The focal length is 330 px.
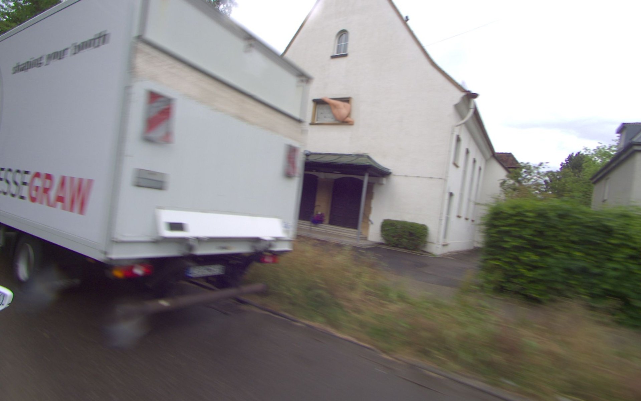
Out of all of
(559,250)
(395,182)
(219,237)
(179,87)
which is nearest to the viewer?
(179,87)

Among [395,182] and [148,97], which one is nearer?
[148,97]

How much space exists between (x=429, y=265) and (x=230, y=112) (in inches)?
343

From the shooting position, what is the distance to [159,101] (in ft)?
9.58

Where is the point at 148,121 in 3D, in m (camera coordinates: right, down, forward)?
(-1.51, -0.73, 2.85)

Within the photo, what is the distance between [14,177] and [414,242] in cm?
1209

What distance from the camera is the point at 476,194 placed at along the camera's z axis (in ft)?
73.2

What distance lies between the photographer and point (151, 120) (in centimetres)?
287

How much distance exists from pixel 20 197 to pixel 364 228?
12.6m

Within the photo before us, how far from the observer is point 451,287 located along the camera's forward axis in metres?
7.54

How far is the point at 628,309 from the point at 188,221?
743 cm

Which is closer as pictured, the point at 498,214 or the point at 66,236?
the point at 66,236

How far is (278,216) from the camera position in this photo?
4536 millimetres

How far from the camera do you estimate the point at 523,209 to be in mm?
6946

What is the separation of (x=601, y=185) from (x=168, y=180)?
2574 cm

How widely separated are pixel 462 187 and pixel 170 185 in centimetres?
1739

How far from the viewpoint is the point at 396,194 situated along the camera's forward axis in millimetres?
14525

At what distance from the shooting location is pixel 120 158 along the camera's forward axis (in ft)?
9.09

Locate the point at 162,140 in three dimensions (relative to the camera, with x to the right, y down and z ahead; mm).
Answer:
(-1433, -594, 2952)

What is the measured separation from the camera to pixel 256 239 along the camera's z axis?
4131 mm

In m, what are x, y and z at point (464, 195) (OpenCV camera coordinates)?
(7.71, -0.71, 17.87)

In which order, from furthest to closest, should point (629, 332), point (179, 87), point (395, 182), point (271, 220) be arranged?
point (395, 182)
point (629, 332)
point (271, 220)
point (179, 87)
